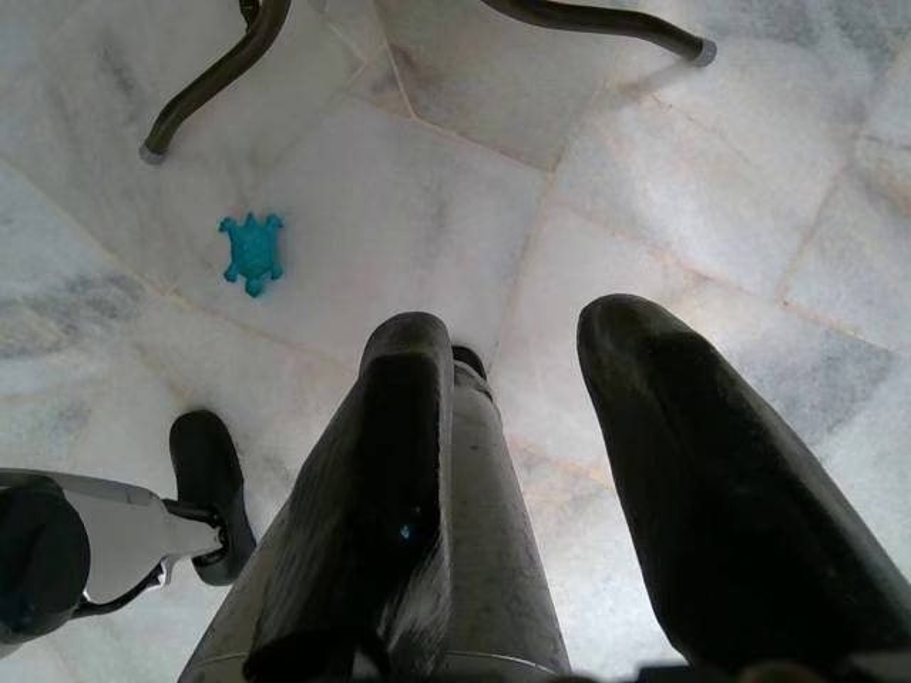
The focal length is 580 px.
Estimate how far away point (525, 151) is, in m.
0.634
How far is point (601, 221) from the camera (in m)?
0.630
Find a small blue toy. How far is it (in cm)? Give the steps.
Position in the image: (254, 245)
Endpoints: (251, 212), (251, 296)
Apparent size = 296 - 212 = 84 px
Actual size ≈ 9.3 cm
Depth = focal length · actual size / apparent size = 580 · 9.3 / 84 = 64.2 cm
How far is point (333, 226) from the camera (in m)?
0.642
